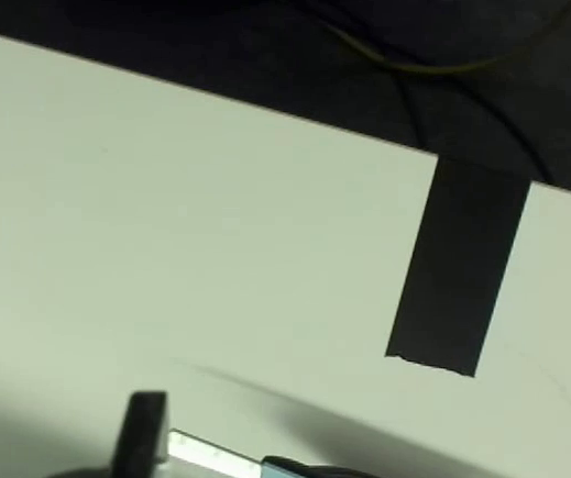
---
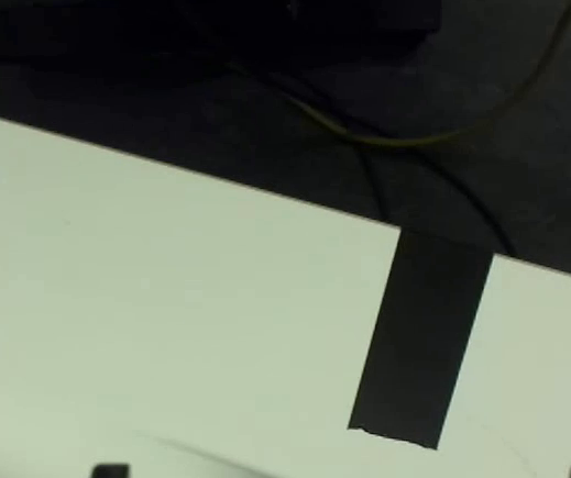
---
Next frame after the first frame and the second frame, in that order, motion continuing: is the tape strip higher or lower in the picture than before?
lower
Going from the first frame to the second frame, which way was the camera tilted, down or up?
up
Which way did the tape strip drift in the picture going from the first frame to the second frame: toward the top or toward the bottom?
toward the bottom
